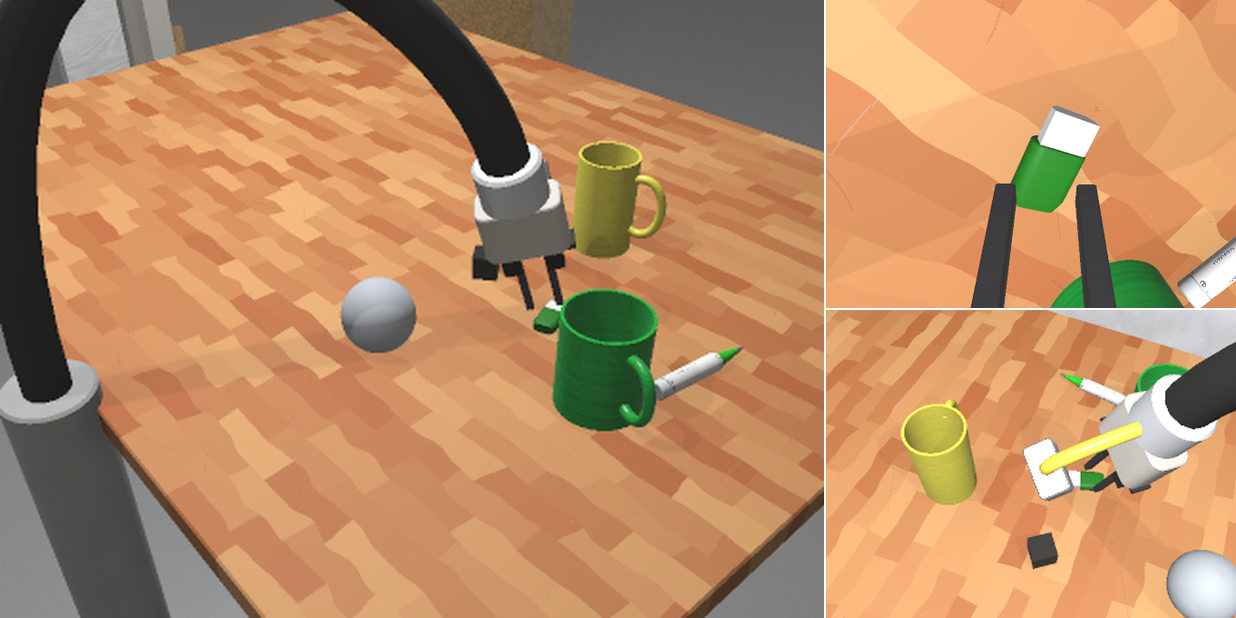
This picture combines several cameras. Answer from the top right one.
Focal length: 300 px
In this image, the depth of the plug at [1053, 160] is roughly 124 mm.
Pixel [1109, 4] appears at a camera distance of 110 mm.
The segment joining the plug at [1053, 160] and pixel [1069, 226] has a length of 51 mm.
The distance from the camera to pixel [1154, 30] is 118 mm.
Looking through the camera, pixel [1052, 82] is about 120 mm away.
The distance between the camera and pixel [1225, 267] comes out to 185 mm.
Between pixel [1152, 74] and pixel [1069, 226], the lens is nearest to pixel [1152, 74].
